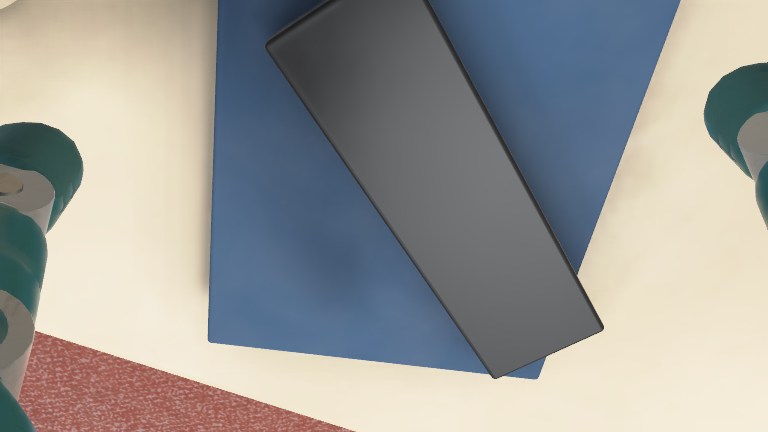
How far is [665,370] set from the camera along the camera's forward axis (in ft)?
0.983

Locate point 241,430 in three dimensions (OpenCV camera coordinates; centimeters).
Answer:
(-26.7, 40.1, 106.9)

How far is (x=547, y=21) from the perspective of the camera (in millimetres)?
189

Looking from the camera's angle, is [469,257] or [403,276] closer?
[469,257]

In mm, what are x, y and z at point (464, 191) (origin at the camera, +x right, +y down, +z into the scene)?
(28, -8, 197)

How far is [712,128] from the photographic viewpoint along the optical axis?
4.38 inches

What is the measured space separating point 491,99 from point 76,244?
193 mm

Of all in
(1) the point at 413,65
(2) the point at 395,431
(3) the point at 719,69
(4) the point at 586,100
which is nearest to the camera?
(1) the point at 413,65

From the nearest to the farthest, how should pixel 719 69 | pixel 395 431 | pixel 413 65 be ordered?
pixel 413 65, pixel 719 69, pixel 395 431

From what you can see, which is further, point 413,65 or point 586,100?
point 586,100

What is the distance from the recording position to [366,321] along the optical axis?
244 millimetres

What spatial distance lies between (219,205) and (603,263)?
17.5 cm

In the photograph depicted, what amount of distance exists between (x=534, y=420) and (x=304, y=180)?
0.197 m

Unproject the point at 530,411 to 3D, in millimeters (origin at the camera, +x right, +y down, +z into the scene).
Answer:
(80, 106, 311)

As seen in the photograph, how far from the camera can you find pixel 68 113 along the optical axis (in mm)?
231

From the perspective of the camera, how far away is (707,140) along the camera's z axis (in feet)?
0.792

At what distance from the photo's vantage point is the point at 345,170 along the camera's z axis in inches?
8.35

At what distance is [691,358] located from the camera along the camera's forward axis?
11.66 inches

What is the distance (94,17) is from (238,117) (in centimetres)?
7.1

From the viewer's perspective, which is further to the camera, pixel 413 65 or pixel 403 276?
pixel 403 276

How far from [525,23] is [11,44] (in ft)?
0.627

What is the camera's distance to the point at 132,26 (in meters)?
0.216

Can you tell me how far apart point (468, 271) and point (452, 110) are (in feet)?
0.204
